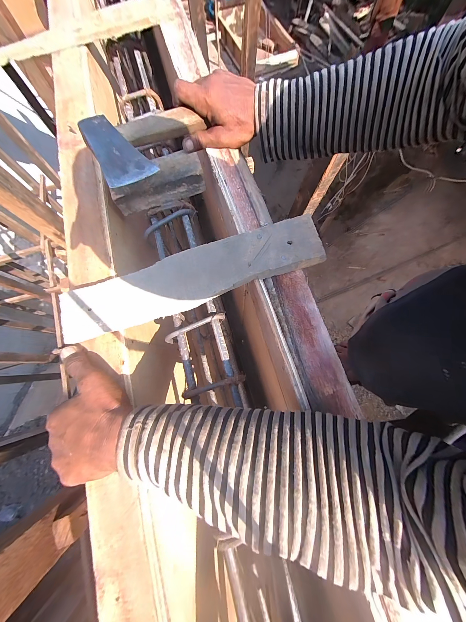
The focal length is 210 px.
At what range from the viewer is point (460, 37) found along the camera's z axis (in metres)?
0.212

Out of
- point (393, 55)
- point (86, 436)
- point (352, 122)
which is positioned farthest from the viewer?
point (352, 122)

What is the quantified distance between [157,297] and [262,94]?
0.313m

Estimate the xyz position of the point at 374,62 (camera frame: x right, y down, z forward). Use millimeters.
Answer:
(175, -307, 254)

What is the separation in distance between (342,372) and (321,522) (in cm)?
14.3

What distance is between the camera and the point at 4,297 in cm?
171.1

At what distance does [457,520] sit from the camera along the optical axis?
124 millimetres

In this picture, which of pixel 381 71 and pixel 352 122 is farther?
pixel 352 122

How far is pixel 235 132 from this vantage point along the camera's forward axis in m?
0.306

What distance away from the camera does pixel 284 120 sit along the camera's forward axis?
300mm

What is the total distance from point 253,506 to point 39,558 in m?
0.380

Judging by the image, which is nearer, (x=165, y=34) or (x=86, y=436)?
(x=86, y=436)

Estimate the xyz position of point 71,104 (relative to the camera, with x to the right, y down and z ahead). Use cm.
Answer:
(-29.4, -37.4, 37.3)

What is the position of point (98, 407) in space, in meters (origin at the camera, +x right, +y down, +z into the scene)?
(-0.136, 0.098, 0.209)

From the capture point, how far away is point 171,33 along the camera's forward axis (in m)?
0.395

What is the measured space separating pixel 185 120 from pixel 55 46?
38.9cm

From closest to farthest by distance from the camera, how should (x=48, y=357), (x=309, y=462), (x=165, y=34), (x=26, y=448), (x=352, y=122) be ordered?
(x=309, y=462) < (x=352, y=122) < (x=165, y=34) < (x=26, y=448) < (x=48, y=357)

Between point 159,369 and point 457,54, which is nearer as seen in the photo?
point 457,54

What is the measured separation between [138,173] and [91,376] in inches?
9.81

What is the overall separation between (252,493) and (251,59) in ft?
3.944

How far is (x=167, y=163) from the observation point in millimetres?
331

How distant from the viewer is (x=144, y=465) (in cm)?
18.0

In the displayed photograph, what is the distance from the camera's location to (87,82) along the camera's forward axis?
386 millimetres
